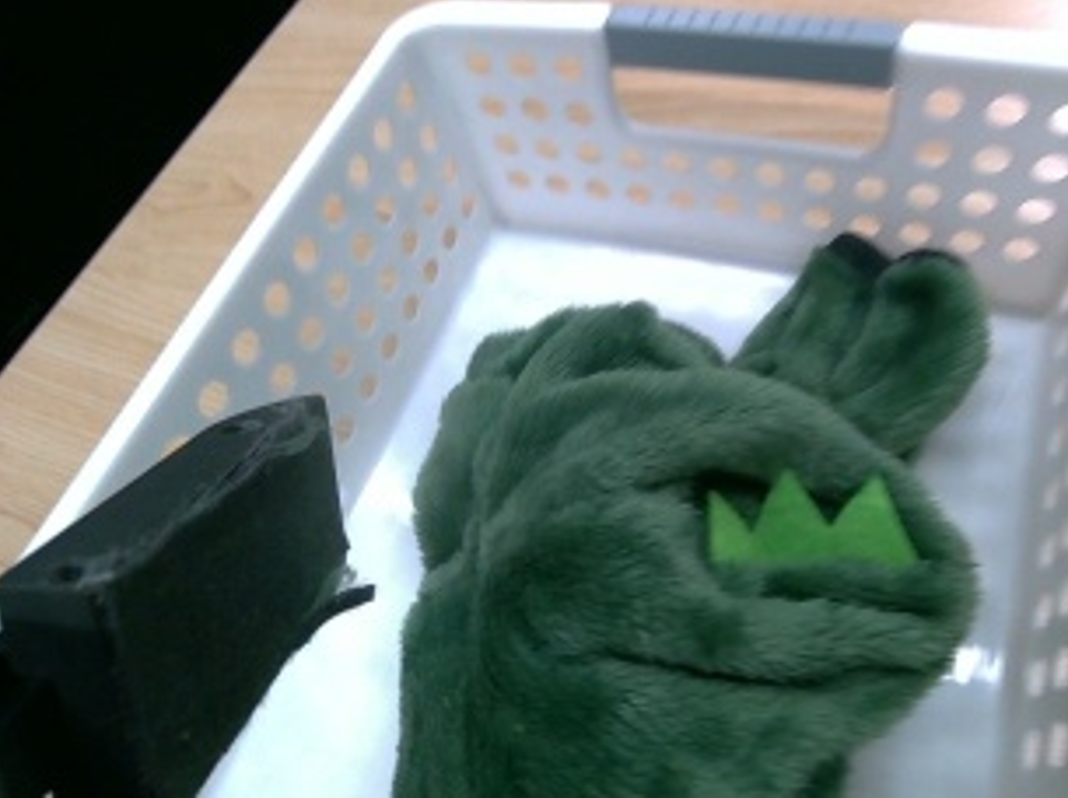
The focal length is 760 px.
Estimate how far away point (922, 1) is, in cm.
31.3
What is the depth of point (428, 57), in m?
0.223
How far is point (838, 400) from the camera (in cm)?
20.7
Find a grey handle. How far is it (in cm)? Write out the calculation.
Location: (751, 43)
Edges: (606, 32), (896, 56)
Size in the image = sqrt((896 - 606)^2 + (56 - 32)^2) = 291 px
Physical size: about 7.6 cm
Depth = focal length * physical size / size in the image = 760 * 7.6 / 291 = 19.8 cm
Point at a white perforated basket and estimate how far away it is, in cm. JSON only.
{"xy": [439, 187], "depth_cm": 24.4}
